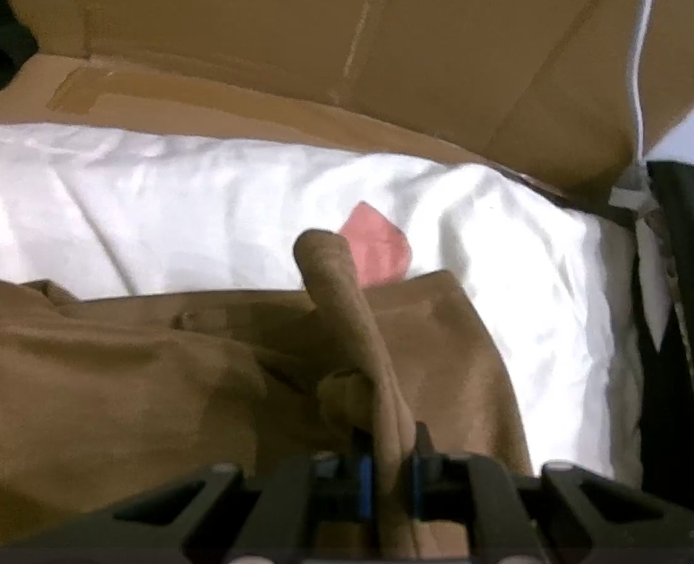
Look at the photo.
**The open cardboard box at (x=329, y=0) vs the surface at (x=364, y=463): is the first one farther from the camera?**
Yes

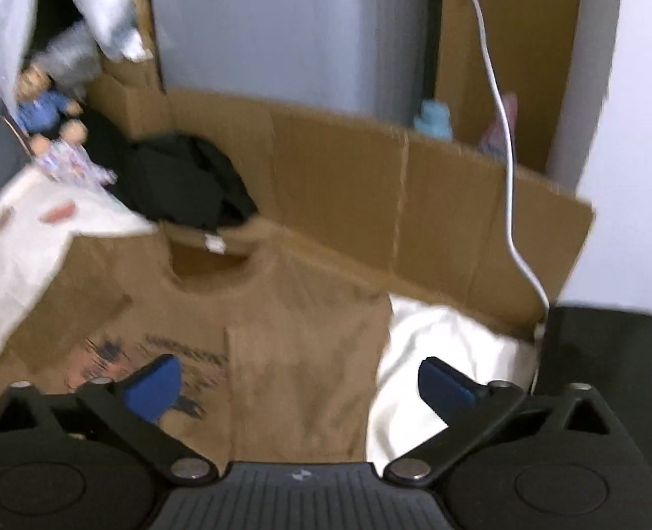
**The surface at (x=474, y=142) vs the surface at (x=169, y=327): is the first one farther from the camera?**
Yes

